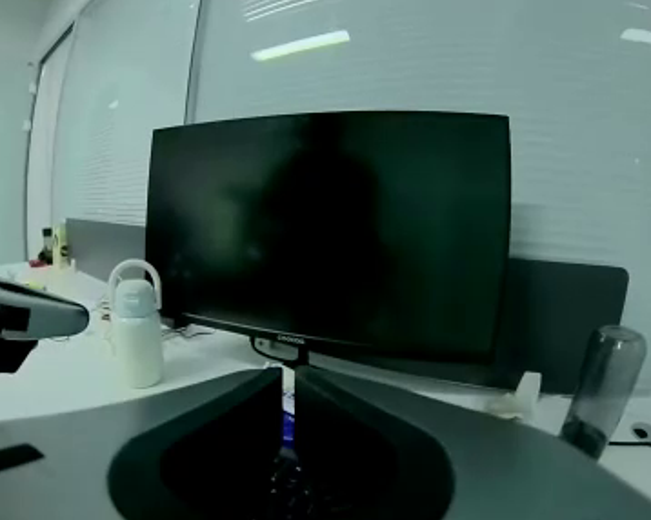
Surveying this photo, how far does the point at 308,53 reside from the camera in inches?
21.25

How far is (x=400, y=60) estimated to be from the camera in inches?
18.78

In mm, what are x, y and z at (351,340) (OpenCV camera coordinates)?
(41, 122, 410)

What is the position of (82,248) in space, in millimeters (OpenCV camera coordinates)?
(-1053, -31, 929)

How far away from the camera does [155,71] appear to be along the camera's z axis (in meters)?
0.720

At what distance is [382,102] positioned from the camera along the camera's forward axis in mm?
506

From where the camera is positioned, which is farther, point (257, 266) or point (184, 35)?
point (184, 35)

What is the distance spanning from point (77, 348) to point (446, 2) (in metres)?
1.091

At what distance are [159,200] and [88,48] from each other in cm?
150.9

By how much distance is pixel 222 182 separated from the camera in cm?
41.9

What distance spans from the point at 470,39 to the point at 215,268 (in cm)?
66.0

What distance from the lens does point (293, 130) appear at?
39.1cm

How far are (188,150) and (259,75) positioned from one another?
1.086 ft

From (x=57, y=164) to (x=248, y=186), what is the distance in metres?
1.640

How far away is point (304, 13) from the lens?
523 millimetres

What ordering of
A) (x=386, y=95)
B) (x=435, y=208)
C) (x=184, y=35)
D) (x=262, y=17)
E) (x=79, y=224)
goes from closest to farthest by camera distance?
(x=435, y=208) < (x=386, y=95) < (x=262, y=17) < (x=184, y=35) < (x=79, y=224)

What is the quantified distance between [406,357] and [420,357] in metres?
0.021

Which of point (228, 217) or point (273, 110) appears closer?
point (228, 217)

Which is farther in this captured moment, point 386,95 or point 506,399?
point 386,95

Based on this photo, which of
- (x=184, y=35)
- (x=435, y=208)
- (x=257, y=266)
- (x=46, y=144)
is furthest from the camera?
(x=46, y=144)

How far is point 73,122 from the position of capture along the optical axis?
38.96 inches

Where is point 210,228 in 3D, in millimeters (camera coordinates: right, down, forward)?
(-193, -52, 431)

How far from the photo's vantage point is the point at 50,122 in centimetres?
114.4
